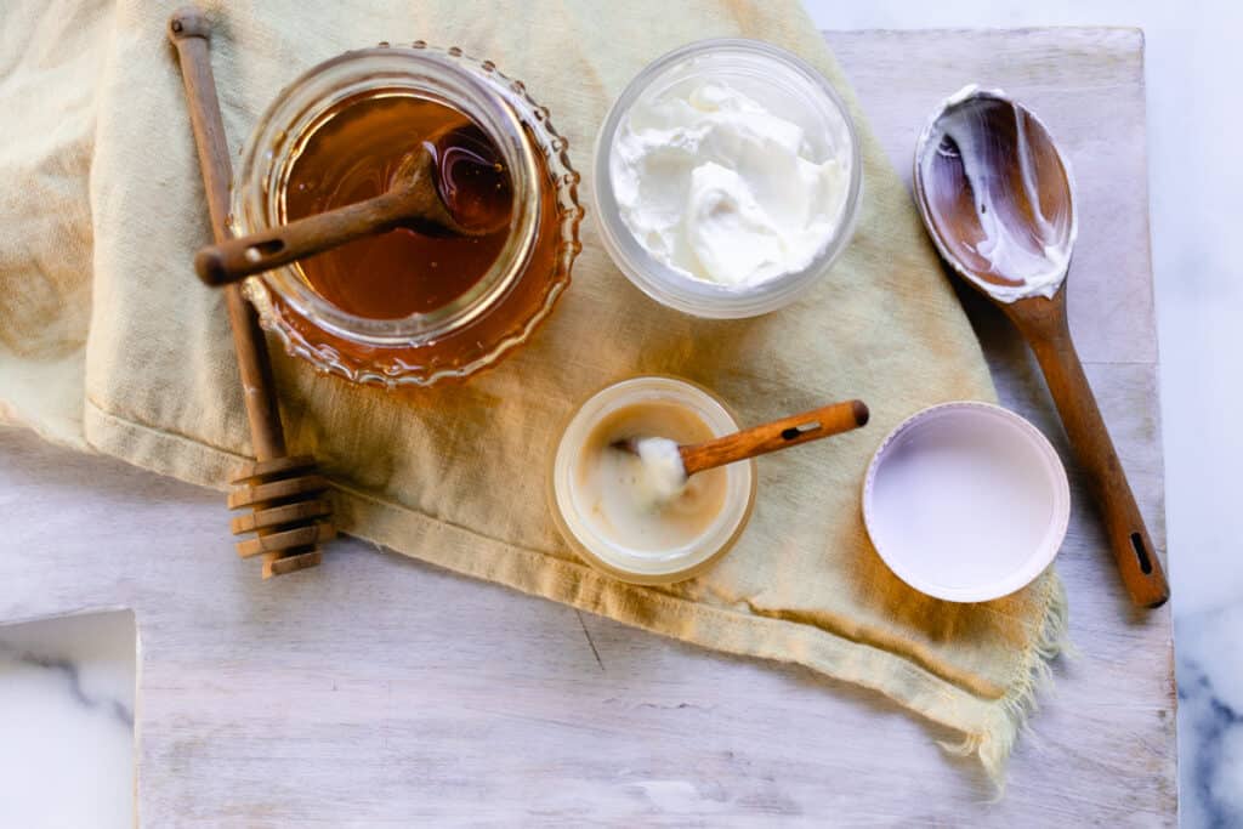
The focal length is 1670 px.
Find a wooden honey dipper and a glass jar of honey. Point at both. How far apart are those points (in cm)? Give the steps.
Wooden honey dipper: pixel (272, 470), depth ~ 46.7 cm
Glass jar of honey: pixel (403, 266), depth ~ 43.1 cm
Offset in the image plane ~ 6.8 cm
Depth offset = 46.7 - 43.1 = 3.6 cm
Total distance = sqrt(offset in the image plane**2 + depth offset**2) = sqrt(6.8**2 + 3.6**2) = 7.7 cm
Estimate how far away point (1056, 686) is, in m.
0.491
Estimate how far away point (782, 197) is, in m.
0.457
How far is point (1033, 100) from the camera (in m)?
0.498
